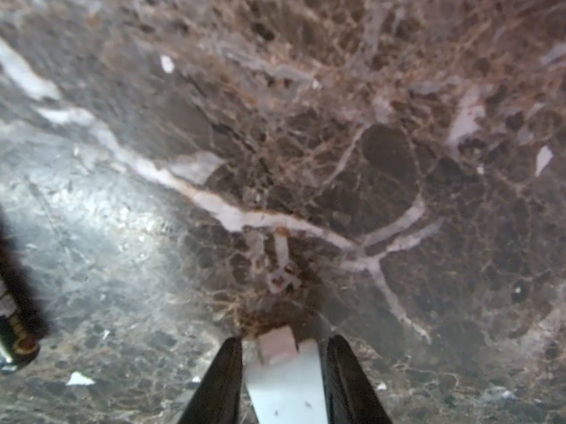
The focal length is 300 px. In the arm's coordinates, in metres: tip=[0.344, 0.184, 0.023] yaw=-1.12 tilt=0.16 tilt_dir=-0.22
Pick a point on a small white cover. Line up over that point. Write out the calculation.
Small white cover: pixel (288, 392)
Going straight down, the gripper lands at: (277, 342)
Offset right in the picture ≈ 0.004 m
Offset up in the picture ≈ -0.020 m
Picture right, in the arm's axes = (cos(yaw), sin(yaw)) = (cos(-1.12), sin(-1.12)) = (0.436, -0.900)
Picture up, in the arm's axes = (-sin(yaw), cos(yaw)) = (0.900, 0.436)
Move = offset right · picture right + offset up · picture up = 0.004 · (0.436, -0.900) + (-0.020) · (0.900, 0.436) = (-0.016, -0.012) m
Goal = tip + move = (0.344, 0.184) + (-0.016, -0.012) = (0.328, 0.172) m
Length of the move = √((-0.016)² + (-0.012)²) = 0.02000 m
Already lined up (within 0.02 m)? 0.02000 ≥ 0.02, so no
